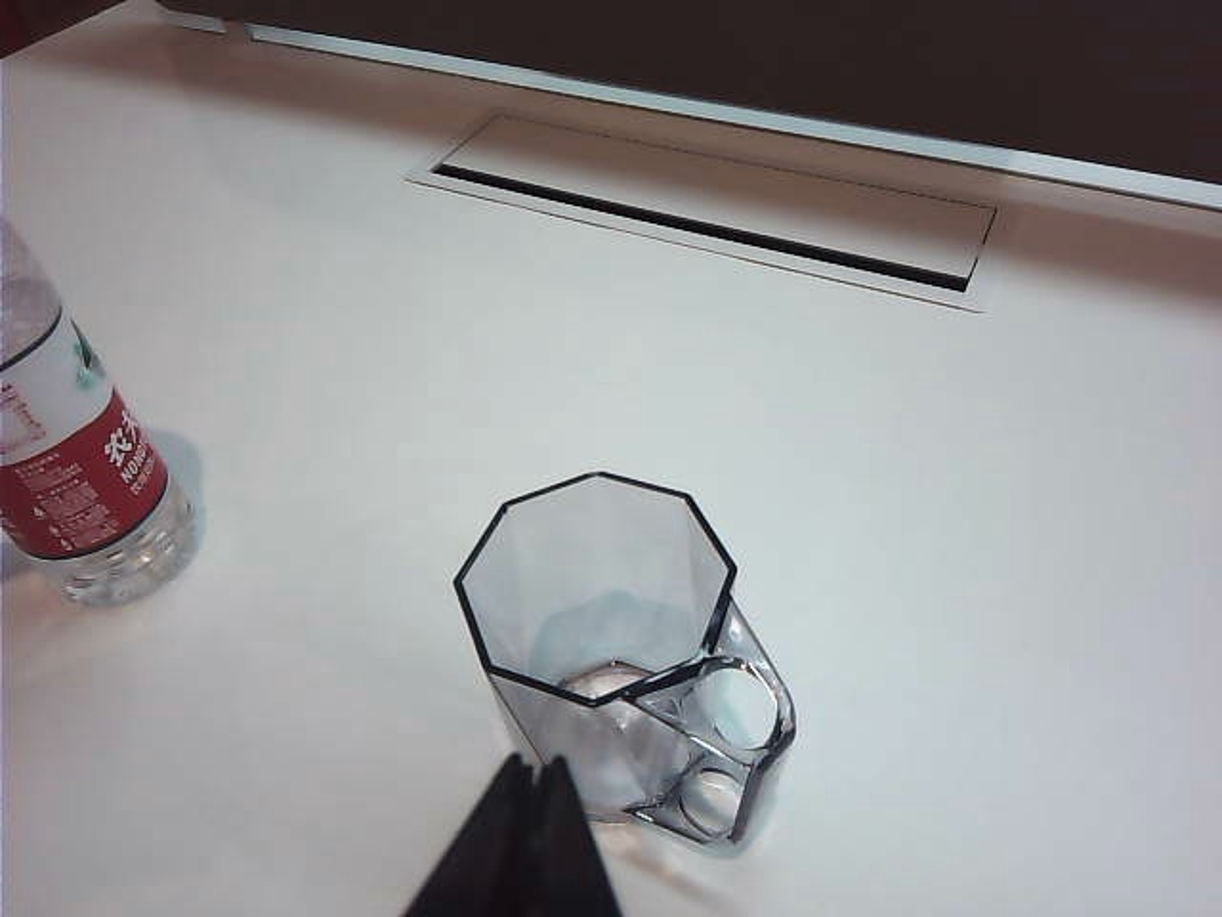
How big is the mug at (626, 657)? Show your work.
Physical size ≈ 13.6 cm
Opposite edges: (552, 486), (709, 849)
Size in the image = sqrt((709 - 552)^2 + (849 - 486)^2) = 395 px
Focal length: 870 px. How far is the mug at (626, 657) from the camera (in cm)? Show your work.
Depth = focal length * physical size / size in the image = 870 * 13.6 / 395 = 30.0 cm
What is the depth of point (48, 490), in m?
0.319
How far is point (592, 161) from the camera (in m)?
0.622
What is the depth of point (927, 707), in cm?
32.7
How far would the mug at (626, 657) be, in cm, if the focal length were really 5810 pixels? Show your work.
Depth = focal length * physical size / size in the image = 5810 * 13.6 / 395 = 200.0 cm
